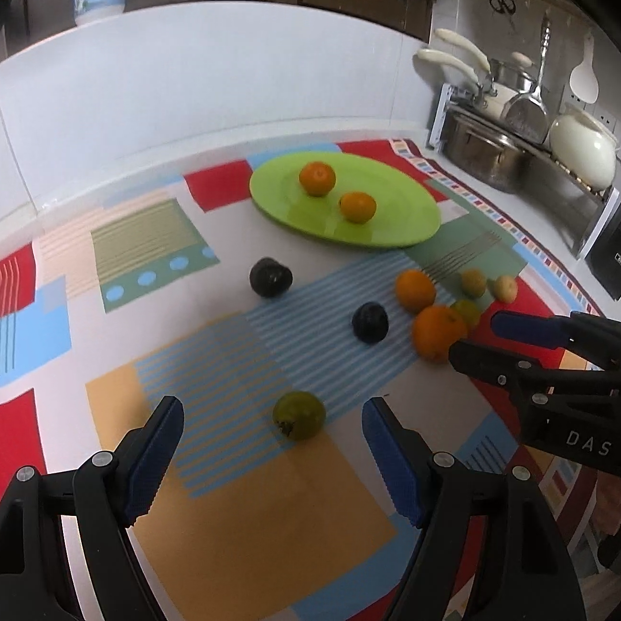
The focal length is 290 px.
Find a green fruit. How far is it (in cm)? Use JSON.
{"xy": [298, 412], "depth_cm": 14.5}
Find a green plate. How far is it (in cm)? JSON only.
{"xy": [407, 219], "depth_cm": 27.9}
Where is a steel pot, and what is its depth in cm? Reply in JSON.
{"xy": [484, 152], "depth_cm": 36.8}
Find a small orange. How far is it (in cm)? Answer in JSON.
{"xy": [439, 326], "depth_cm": 16.8}
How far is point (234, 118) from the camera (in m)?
0.308
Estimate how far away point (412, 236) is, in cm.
24.6
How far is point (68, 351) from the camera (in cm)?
18.8
